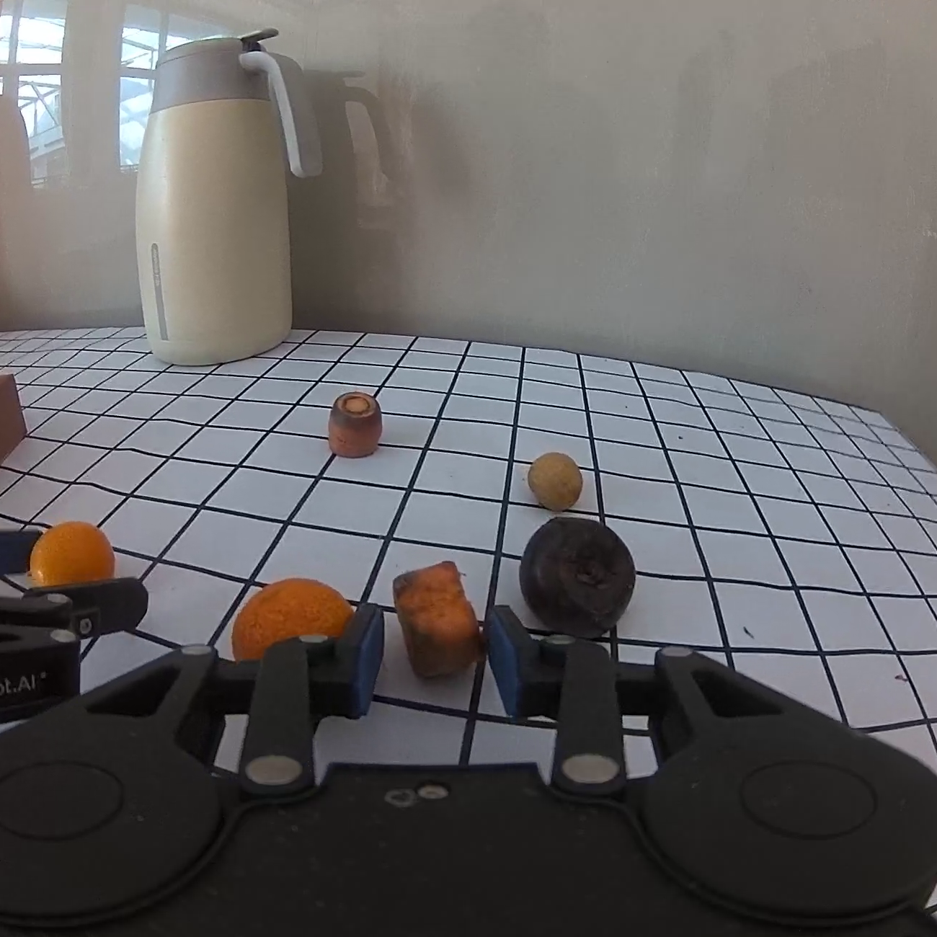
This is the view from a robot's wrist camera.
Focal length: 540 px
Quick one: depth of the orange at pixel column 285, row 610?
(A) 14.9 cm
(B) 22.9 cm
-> A
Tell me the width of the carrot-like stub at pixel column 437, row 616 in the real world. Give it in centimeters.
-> 2.2 cm.
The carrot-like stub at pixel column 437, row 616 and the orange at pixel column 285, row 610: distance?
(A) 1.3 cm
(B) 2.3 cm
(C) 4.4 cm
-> C
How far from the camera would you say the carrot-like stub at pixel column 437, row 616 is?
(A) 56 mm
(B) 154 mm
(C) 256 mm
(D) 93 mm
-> B
